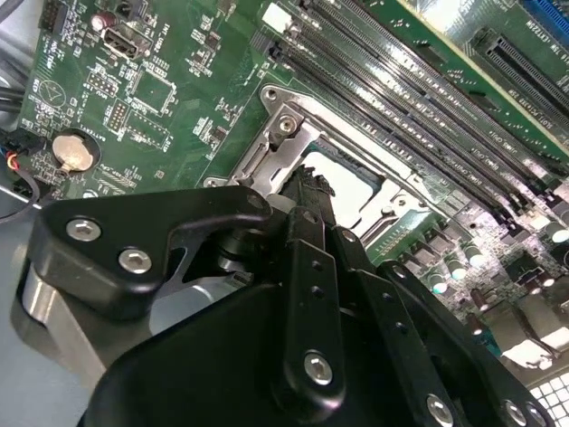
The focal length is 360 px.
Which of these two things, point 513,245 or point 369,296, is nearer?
point 369,296

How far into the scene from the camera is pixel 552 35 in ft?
0.46

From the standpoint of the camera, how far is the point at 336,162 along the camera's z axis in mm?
168

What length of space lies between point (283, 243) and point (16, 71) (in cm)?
16.8

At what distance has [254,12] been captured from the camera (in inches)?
5.62

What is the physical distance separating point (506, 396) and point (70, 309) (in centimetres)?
9.4

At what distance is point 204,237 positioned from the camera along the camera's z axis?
96 millimetres

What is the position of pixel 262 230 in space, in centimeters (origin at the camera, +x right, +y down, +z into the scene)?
(-0.7, 0.5, 11.1)

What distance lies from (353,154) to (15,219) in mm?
173

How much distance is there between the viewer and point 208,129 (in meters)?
0.17

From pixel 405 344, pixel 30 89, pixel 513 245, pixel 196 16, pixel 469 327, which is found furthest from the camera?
pixel 469 327

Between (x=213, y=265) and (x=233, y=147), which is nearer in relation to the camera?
(x=213, y=265)

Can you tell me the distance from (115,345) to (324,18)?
0.13 metres

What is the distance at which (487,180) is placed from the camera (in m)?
0.17

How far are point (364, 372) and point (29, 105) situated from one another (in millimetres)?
188

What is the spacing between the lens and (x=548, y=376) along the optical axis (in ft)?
0.66

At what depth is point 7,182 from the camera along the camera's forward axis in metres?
0.19

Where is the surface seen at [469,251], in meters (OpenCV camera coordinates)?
(0.101, 0.020, 0.195)

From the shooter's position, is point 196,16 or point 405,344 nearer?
point 405,344

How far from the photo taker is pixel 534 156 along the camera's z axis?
0.16m

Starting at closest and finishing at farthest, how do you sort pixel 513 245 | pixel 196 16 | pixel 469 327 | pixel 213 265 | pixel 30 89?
pixel 213 265
pixel 196 16
pixel 30 89
pixel 513 245
pixel 469 327

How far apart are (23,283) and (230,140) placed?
115 millimetres

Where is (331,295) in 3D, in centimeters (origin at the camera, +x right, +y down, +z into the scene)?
(1.1, 1.9, 8.4)
